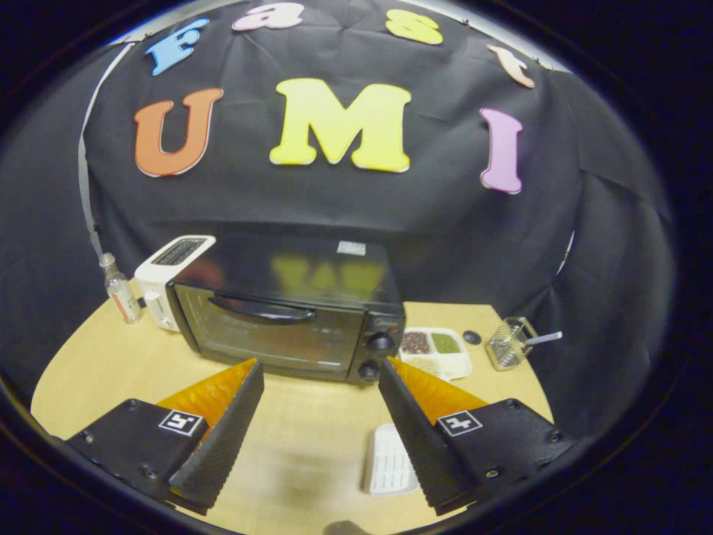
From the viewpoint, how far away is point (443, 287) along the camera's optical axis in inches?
28.09

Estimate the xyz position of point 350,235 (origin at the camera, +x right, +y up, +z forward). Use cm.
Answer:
(-1.3, 9.4, 60.7)

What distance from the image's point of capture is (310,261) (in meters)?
0.36

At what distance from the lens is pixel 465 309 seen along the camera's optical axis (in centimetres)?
61.3

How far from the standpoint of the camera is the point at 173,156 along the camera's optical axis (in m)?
0.43

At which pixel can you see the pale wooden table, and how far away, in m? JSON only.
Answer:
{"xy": [303, 439], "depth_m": 0.249}

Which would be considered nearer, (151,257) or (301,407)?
(301,407)

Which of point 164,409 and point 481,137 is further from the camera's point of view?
point 481,137

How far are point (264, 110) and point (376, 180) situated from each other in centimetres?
36.2

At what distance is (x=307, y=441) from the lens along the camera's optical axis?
247 millimetres

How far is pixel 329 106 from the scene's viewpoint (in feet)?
1.52

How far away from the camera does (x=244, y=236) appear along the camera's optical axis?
0.43 metres

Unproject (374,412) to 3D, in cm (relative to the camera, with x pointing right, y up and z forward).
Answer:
(3.8, -26.4, 31.4)

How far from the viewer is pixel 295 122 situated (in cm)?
47.1

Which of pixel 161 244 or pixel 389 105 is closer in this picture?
pixel 389 105

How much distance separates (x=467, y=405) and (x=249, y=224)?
0.61 m

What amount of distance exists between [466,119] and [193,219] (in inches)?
32.55

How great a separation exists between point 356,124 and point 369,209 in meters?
0.26
